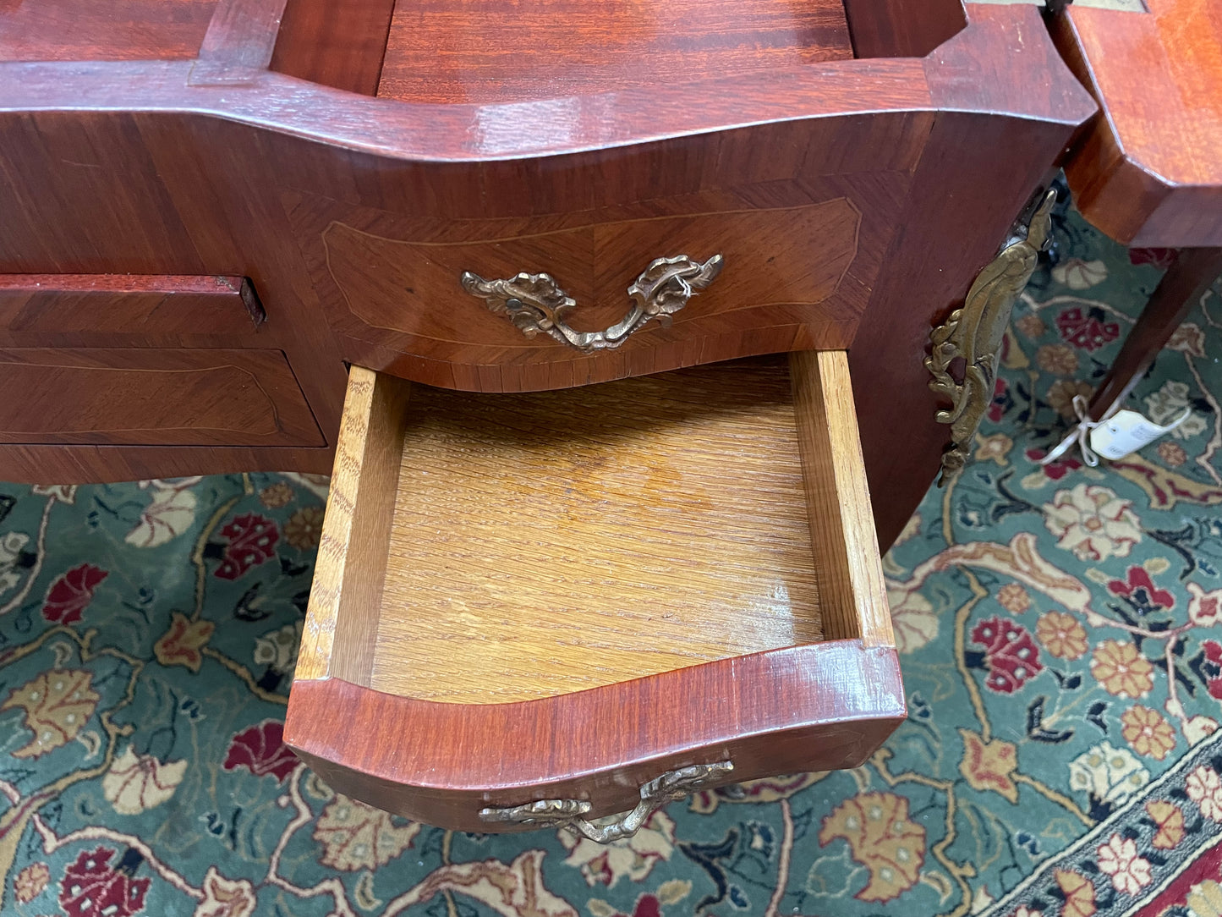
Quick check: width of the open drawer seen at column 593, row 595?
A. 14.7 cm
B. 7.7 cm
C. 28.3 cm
C
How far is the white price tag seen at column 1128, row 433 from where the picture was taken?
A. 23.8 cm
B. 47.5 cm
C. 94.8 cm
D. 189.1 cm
C
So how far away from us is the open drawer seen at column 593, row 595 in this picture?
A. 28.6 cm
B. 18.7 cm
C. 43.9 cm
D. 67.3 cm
D
